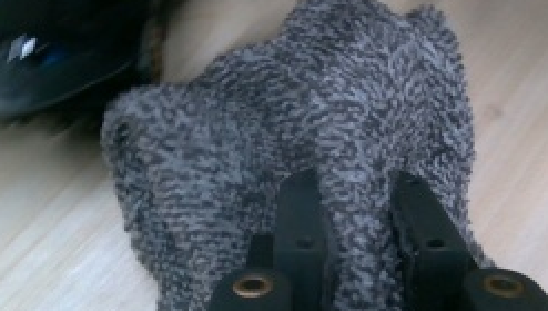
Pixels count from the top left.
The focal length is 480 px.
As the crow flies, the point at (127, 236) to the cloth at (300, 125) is 0.063 m.
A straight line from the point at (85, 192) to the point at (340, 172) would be 0.078 m long.
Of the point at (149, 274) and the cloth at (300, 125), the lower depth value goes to the cloth at (300, 125).
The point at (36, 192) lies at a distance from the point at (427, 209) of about 0.100 m.
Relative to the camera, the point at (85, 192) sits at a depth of 0.128 m.
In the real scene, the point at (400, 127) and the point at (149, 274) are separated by 0.072 m, point to point.
